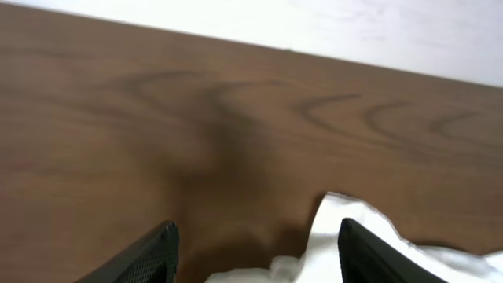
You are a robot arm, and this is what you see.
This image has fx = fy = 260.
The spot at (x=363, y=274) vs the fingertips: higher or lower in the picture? The spot at (x=363, y=274) is lower in the picture.
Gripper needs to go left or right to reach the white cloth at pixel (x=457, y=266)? Looks like right.
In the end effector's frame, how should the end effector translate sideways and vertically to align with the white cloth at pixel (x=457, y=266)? You'd move 7.7 in right and 5.6 in down.
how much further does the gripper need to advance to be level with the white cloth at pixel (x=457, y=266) 3.8 in along the approach axis.
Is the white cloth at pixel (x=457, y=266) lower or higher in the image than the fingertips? The white cloth at pixel (x=457, y=266) is lower in the image.
